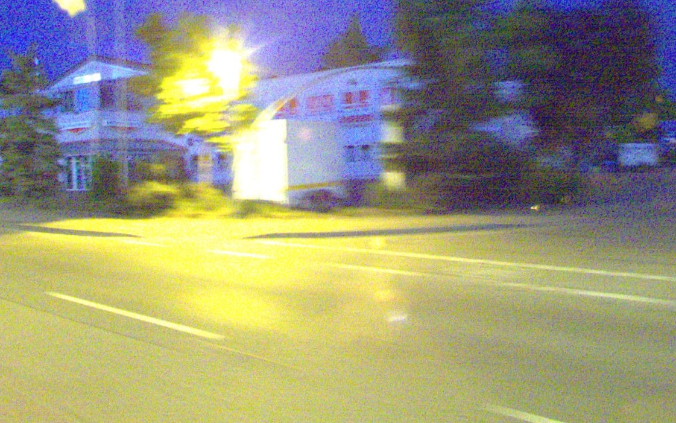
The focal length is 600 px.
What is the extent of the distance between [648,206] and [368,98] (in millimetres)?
20855

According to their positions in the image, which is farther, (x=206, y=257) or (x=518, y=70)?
(x=518, y=70)

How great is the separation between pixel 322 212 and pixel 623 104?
13236mm

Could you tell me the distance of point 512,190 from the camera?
1710 cm

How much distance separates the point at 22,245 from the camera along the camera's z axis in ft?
40.3

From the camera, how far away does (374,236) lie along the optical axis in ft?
41.2

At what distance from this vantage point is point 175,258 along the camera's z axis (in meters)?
10.2

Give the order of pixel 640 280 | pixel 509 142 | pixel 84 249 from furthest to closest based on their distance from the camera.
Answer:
pixel 509 142
pixel 84 249
pixel 640 280

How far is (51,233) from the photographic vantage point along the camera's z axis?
49.3 ft

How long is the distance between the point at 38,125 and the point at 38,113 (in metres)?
0.49

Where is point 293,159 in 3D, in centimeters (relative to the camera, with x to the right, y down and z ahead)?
(-121, -137, 1626)

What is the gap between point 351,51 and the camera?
229 feet

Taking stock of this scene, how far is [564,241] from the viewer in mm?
11276

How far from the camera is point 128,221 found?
16.1m

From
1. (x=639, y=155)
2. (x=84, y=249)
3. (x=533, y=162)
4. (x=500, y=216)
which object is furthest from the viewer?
(x=639, y=155)

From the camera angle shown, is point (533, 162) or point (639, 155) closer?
point (533, 162)

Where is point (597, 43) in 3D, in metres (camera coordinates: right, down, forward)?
(8.25, -5.21, 19.47)

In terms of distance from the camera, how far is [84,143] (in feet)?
129

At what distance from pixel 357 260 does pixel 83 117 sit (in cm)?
3509

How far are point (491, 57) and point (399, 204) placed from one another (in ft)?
15.0

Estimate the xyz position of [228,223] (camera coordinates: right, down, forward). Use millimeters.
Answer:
(-2714, 286, 14797)

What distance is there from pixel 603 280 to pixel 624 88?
15029mm
